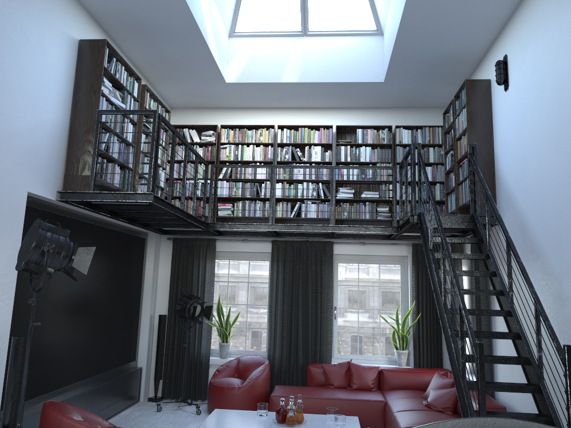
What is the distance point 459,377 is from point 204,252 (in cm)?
466

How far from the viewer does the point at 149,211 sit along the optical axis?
5.98 metres

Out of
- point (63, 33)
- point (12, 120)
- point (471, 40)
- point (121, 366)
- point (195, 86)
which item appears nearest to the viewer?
point (12, 120)

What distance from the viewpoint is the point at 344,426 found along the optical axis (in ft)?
17.7

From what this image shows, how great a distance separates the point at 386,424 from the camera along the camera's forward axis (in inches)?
245

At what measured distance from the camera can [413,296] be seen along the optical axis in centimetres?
750

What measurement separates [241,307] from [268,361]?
42.0 inches

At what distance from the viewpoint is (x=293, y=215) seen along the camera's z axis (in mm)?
7655

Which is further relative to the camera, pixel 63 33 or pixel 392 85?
pixel 392 85

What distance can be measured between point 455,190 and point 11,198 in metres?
4.91

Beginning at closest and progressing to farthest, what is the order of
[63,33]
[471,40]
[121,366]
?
[63,33]
[471,40]
[121,366]

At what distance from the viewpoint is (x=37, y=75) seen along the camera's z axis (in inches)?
177

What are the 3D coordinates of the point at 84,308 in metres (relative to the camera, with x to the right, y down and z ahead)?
(-2.27, 1.07, 5.79)

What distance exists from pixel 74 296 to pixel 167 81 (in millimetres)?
3296

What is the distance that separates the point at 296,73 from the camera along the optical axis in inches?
280

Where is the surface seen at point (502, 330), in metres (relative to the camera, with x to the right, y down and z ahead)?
(2.32, 1.25, 5.49)

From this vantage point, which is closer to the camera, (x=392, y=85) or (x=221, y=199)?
(x=392, y=85)

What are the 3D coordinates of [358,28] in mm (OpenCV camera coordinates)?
(1026, -2620, 7091)

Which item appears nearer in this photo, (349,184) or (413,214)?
(413,214)

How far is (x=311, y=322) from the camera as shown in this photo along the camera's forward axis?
7.53 metres

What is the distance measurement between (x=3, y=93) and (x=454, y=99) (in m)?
5.07

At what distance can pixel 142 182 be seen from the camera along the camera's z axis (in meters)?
6.44

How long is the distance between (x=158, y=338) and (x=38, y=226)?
14.4ft
